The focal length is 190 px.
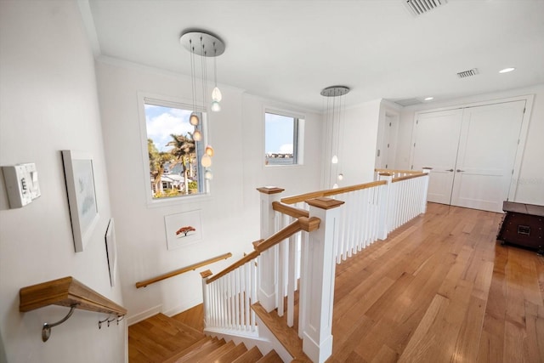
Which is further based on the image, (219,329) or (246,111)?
(246,111)

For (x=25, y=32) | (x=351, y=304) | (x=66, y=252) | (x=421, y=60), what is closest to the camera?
(x=25, y=32)

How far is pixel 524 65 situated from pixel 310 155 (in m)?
3.76

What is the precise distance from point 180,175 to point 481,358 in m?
3.79

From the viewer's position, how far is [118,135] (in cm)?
247

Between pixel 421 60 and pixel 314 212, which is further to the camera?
pixel 421 60

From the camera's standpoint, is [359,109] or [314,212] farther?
[359,109]

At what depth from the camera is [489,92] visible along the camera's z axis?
3.82 m

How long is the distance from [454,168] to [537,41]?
3034 millimetres

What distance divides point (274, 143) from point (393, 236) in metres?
3.07

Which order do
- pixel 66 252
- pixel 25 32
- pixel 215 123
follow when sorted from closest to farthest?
1. pixel 25 32
2. pixel 66 252
3. pixel 215 123

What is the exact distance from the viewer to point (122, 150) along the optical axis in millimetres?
2523

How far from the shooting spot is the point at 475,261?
2.17 metres

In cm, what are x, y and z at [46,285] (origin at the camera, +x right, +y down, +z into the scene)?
(-73, 33, 60)

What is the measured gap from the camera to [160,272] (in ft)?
9.68

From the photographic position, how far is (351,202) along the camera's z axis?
2080mm

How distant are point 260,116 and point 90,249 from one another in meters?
3.45

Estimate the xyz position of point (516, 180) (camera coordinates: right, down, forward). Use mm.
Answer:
(4938, -17, 3746)

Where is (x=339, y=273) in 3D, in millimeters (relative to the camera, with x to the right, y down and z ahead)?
(718, 976, 1971)

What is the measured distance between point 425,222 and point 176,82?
490 centimetres

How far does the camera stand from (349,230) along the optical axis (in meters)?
2.16

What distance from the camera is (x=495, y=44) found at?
7.01 ft

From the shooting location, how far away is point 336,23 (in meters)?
1.78
